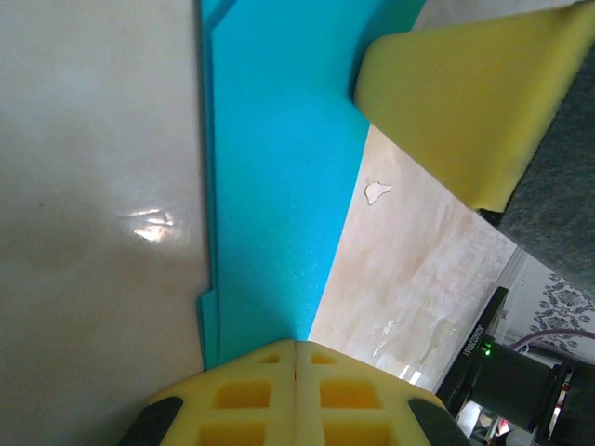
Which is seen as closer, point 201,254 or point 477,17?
point 201,254

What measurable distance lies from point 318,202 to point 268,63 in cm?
3.4

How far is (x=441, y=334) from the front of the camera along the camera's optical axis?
24.2 centimetres

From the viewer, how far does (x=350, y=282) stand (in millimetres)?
113

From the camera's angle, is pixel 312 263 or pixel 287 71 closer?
pixel 287 71

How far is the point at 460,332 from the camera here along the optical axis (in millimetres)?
300

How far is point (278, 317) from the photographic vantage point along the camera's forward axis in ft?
0.284

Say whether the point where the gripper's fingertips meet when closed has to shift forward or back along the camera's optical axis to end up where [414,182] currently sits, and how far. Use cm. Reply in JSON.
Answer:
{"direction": "forward", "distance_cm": 3.4}

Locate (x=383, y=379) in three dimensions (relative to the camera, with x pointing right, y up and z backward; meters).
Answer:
(0.018, -0.030, -0.072)

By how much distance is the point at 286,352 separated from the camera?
0.273 feet

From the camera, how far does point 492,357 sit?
1.114ft

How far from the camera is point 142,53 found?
1.82 inches

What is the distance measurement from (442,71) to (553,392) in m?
0.356

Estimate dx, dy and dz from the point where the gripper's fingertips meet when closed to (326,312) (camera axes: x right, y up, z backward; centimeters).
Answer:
(1.0, 0.9, -1.3)

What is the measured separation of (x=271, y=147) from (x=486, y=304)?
0.380m

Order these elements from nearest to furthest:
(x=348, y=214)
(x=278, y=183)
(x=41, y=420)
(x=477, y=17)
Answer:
(x=41, y=420), (x=278, y=183), (x=348, y=214), (x=477, y=17)

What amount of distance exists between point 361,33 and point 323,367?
0.070 meters

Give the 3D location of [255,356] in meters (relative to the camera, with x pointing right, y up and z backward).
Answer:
(-0.008, -0.029, -0.081)

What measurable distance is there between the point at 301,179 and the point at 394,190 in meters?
0.050

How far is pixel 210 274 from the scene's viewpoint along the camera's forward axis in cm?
6.7

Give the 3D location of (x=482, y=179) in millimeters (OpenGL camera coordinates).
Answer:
(33, 8, -62)

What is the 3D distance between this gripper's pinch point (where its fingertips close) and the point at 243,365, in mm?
21

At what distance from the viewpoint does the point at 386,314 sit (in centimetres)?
14.6

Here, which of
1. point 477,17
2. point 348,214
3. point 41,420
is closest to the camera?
point 41,420

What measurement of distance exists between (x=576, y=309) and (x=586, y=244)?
2.185 feet

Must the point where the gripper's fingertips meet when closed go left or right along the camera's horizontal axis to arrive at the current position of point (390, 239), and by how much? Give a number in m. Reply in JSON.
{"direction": "right", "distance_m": 0.034}

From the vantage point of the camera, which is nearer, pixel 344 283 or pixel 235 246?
pixel 235 246
